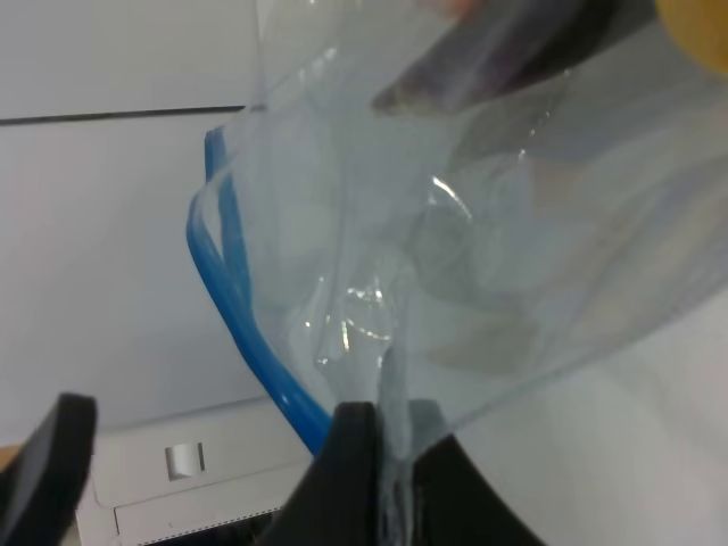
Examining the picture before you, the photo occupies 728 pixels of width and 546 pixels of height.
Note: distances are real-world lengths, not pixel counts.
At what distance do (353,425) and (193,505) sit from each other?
144.6cm

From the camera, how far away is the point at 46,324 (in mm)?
810

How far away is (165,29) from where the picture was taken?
714mm

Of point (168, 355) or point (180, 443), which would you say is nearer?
point (168, 355)

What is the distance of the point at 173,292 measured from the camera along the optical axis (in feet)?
2.799

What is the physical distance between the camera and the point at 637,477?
294 mm

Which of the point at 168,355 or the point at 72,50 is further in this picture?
the point at 168,355

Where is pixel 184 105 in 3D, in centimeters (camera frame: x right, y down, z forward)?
(-19.8, -18.5, 76.1)

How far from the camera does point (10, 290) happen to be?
781mm

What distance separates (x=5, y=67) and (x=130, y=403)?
0.428 metres

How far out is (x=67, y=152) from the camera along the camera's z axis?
74.7 centimetres

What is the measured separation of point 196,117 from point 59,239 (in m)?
0.204

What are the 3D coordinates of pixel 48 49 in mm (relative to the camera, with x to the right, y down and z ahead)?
(-312, -220, 686)

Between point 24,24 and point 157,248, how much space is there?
0.273m

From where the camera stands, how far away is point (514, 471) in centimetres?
38.4

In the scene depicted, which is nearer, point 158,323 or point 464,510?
point 464,510

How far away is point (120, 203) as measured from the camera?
2.586 ft
